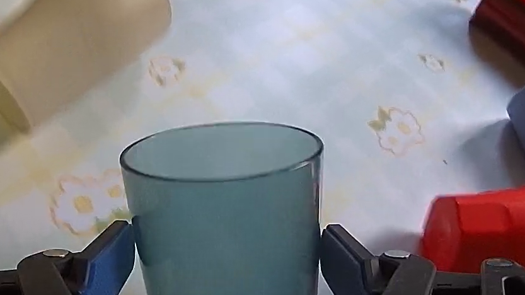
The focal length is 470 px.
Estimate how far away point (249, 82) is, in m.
0.299
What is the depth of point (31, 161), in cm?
22.8
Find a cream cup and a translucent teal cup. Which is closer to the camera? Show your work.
Cream cup: pixel (74, 45), depth ≈ 22.0 cm
Translucent teal cup: pixel (225, 237), depth ≈ 11.7 cm
Compare the depths: 11.7 < 22.0
Closer to the camera: translucent teal cup
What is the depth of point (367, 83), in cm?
32.7
